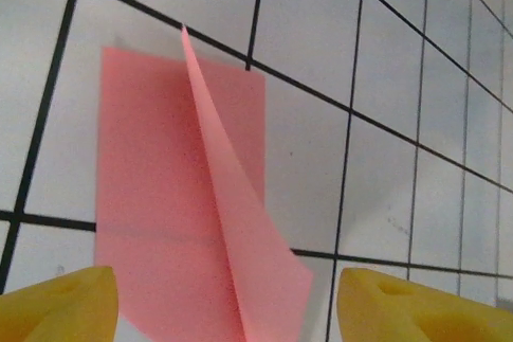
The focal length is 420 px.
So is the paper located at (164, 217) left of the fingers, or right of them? Left
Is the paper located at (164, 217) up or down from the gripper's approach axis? Down
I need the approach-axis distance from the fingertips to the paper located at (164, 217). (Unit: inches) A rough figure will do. Roughly 3 inches
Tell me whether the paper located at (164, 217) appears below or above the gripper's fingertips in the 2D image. Above
